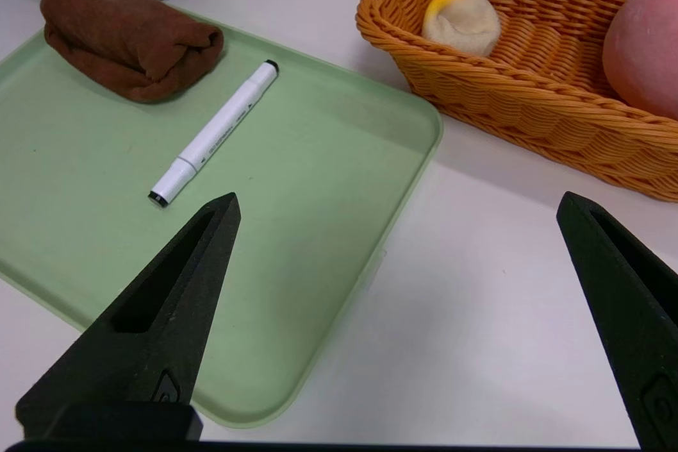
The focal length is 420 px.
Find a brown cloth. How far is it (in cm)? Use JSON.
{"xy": [137, 45], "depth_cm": 30.9}
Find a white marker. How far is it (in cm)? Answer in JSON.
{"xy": [220, 127], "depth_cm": 32.0}
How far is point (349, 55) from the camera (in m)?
0.372
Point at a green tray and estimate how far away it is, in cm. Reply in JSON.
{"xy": [63, 151], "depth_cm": 33.2}
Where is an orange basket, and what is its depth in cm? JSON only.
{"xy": [533, 93], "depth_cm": 23.9}
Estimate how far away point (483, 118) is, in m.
0.318
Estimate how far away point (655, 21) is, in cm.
26.2
